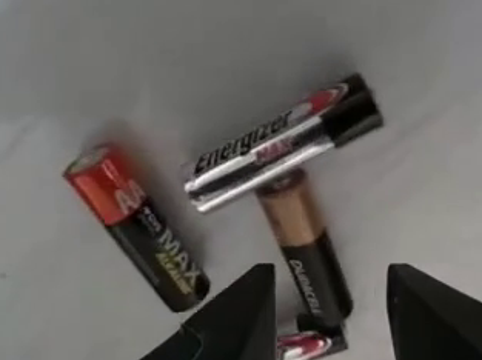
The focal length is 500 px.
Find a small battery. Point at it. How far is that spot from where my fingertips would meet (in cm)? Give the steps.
Where the fingertips would meet: at (329, 282), depth ≈ 10.9 cm
Small battery: at (100, 177), depth ≈ 11.6 cm
Ahead = object depth − fingertip depth = 11.6 − 10.9 = 0.7 cm
Right of the fingertips ≈ -5.2 cm
Down from the fingertips ≈ -2.3 cm
Straight-line distance = √(ahead² + right² + down²) = √(0.7² + (-5.2)² + (-2.3)²) = 5.7 cm
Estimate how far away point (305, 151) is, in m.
0.12
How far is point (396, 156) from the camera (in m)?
0.14
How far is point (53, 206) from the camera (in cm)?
13.1
